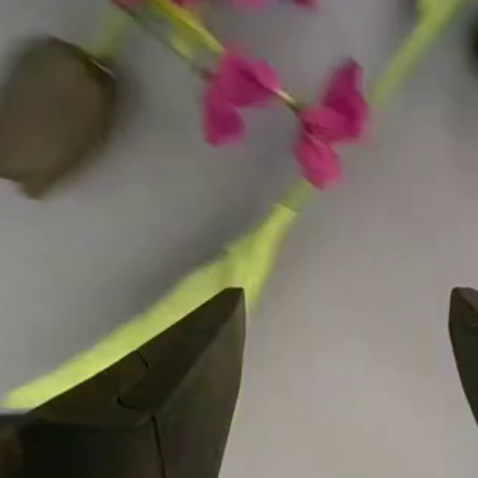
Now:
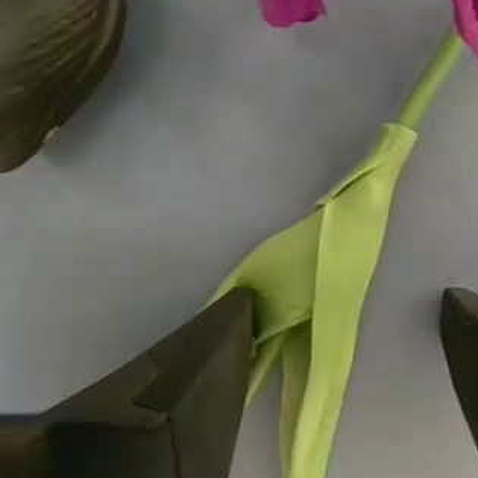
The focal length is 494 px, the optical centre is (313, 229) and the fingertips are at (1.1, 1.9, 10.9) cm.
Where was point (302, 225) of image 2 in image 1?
[219, 265]
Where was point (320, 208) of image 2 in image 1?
[229, 254]
